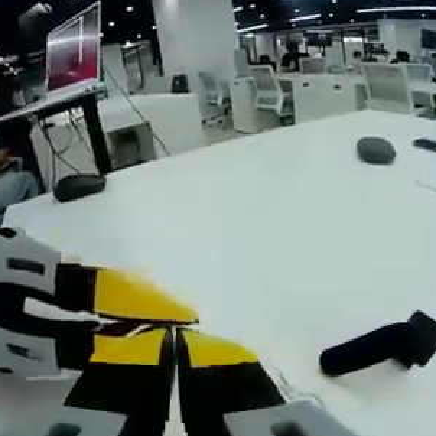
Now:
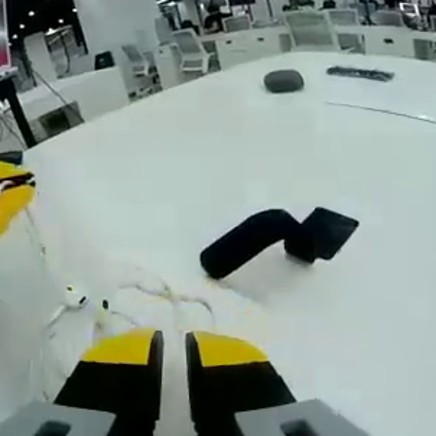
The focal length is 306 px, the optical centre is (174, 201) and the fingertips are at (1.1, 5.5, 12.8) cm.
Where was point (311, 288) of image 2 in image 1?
[408, 391]
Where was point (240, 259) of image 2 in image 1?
[357, 364]
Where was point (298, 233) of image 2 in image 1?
[409, 342]
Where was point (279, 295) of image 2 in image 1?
[382, 395]
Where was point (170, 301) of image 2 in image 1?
[289, 395]
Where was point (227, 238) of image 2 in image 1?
[349, 345]
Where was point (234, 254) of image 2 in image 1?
[353, 360]
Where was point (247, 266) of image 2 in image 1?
[362, 371]
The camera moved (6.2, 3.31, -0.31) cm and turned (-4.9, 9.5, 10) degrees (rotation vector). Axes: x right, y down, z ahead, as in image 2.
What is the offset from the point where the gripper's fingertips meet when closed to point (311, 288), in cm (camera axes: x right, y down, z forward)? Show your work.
In image 1: (408, 391)
Lens distortion: too large to triangulate
Depth ≈ 15.3 cm
Right of the camera ≈ 7.6 cm
Down from the camera ≈ 4.8 cm
Offset = (right, down, depth) − fingertips = (7.6, 4.8, 15.3) − (1.1, 5.5, 12.8) = (6.5, -0.7, 2.5) cm
If I closed now, would that point be between the fingertips? no
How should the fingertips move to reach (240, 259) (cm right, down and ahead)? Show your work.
In image 1: (357, 364)
Lens distortion: too large to triangulate
Depth ≈ 16.4 cm
Right of the camera = (x − centre x) × depth ÷ focal length = (240 − 174) × 16.4 ÷ 306 = 3.5 cm
Down from the camera = (y − centre y) × depth ÷ focal length = (259 − 201) × 16.4 ÷ 306 = 3.1 cm
Offset = (right, down, depth) − fingertips = (3.5, 3.1, 16.4) − (1.1, 5.5, 12.8) = (2.4, -2.4, 3.6) cm
If I closed now, would that point be between the fingertips? no
